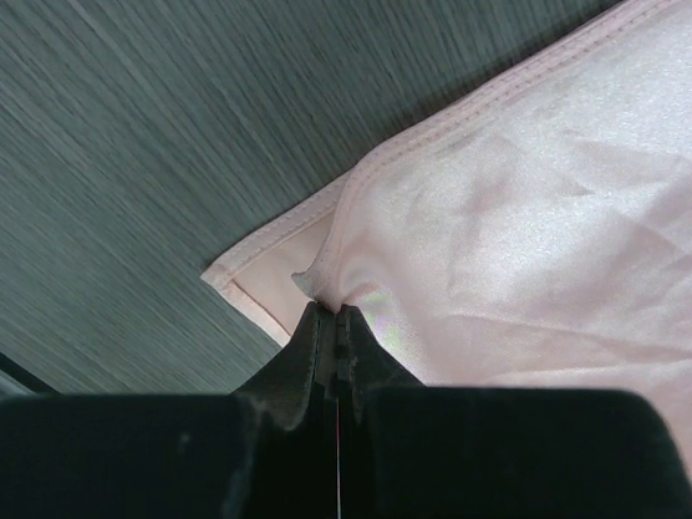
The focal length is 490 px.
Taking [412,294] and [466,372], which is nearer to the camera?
[412,294]

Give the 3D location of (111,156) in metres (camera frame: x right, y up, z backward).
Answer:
(-0.075, 0.033, -0.154)

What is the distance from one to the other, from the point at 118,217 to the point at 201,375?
0.083 meters

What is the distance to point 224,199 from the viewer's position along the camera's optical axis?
6.43 inches

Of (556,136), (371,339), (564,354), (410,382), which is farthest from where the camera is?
(564,354)

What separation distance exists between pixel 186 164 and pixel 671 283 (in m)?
0.184

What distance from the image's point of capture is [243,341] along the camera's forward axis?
0.203 m

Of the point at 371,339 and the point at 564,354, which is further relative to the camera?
the point at 564,354

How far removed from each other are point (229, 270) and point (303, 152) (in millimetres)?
55

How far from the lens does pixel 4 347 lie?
0.680 ft

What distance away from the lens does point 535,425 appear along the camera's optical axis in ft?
0.108

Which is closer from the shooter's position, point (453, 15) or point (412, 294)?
point (453, 15)

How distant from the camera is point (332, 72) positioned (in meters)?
0.138

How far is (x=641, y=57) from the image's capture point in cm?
13.5

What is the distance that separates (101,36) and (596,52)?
137 mm

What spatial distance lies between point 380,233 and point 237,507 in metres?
0.143

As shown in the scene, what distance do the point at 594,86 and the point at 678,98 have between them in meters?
0.027

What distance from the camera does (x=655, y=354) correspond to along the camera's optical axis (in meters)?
0.209

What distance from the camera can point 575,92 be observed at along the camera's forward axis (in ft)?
0.465

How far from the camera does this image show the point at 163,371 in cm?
21.5

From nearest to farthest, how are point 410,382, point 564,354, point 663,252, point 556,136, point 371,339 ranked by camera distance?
point 410,382, point 371,339, point 556,136, point 663,252, point 564,354

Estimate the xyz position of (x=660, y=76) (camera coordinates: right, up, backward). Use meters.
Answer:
(0.091, 0.053, -0.139)

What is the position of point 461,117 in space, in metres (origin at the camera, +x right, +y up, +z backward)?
(0.034, 0.042, -0.145)
